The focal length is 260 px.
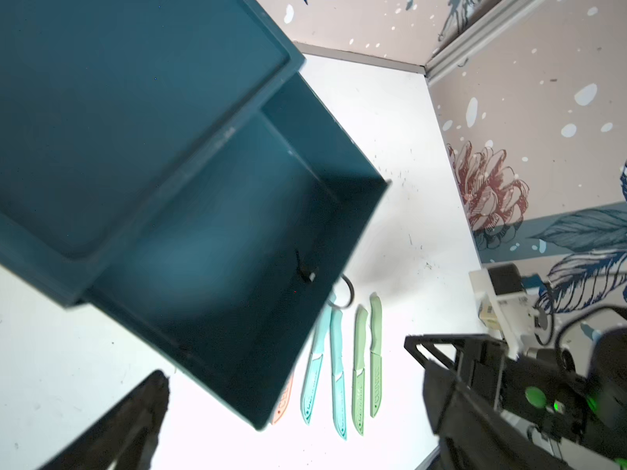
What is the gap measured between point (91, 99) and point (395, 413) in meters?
0.534

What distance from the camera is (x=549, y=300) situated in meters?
0.647

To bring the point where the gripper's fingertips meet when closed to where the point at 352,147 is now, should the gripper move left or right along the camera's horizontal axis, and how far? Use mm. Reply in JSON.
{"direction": "right", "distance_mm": 37}

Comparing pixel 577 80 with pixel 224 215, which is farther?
pixel 577 80

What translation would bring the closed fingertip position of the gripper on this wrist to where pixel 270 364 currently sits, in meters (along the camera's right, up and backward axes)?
(-0.022, -0.027, -0.071)

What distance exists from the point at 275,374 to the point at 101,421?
3.94 inches

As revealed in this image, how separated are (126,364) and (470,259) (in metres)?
0.689

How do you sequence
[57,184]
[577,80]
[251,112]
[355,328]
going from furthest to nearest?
1. [577,80]
2. [355,328]
3. [251,112]
4. [57,184]

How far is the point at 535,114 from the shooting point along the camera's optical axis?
0.603m

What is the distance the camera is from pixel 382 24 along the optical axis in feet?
1.853

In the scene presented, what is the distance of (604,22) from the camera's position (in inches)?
19.78

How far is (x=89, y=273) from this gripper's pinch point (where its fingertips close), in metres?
0.089

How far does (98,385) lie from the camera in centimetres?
25.8

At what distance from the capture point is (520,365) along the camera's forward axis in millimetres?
267

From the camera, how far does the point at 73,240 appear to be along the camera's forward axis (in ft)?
0.325

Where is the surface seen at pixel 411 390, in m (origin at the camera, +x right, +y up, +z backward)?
(0.171, -0.256, -0.481)

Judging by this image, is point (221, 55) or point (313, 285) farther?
point (313, 285)

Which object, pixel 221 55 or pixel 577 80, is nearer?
pixel 221 55

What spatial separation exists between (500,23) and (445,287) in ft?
1.859

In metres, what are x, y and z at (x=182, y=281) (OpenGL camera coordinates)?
(-0.090, -0.030, -0.176)

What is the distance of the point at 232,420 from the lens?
1.051 ft

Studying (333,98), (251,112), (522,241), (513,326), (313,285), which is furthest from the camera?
(522,241)

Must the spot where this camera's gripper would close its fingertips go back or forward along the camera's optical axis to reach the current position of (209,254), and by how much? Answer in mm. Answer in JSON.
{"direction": "forward", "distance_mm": 92}

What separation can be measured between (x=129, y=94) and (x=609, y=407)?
34.3 cm

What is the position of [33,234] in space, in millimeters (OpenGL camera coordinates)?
(-106, 0, -93)

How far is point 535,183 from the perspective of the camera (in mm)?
629

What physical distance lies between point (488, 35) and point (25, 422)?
0.987 meters
